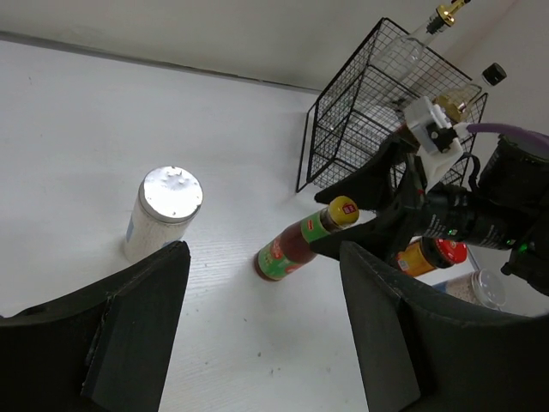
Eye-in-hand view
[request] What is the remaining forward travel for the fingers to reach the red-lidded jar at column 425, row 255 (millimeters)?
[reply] ~194 mm
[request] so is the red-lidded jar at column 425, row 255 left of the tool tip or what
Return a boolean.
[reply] False
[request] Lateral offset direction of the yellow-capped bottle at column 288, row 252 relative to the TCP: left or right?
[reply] Right
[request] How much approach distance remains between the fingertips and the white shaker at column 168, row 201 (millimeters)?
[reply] ~113 mm
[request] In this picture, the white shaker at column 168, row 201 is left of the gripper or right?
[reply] Left
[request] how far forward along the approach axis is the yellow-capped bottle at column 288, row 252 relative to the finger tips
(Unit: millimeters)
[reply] ~140 mm
